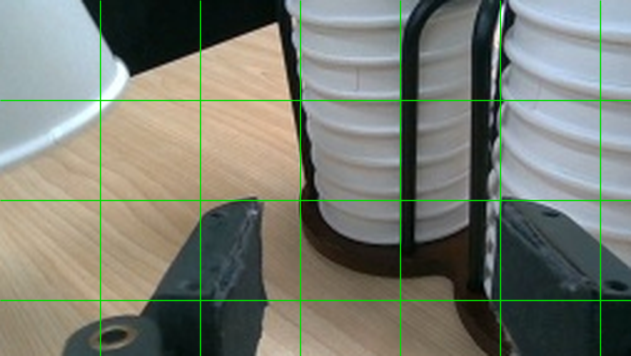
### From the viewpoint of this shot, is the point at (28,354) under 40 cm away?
yes

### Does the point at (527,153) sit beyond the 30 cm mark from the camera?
no

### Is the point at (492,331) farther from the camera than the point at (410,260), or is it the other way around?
the point at (410,260)

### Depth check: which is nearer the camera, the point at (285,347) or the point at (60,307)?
the point at (285,347)

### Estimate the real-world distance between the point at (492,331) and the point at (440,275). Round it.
5 cm

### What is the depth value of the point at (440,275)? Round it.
25 cm

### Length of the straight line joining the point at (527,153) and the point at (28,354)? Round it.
22 cm

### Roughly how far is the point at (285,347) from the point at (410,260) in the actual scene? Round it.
7 cm

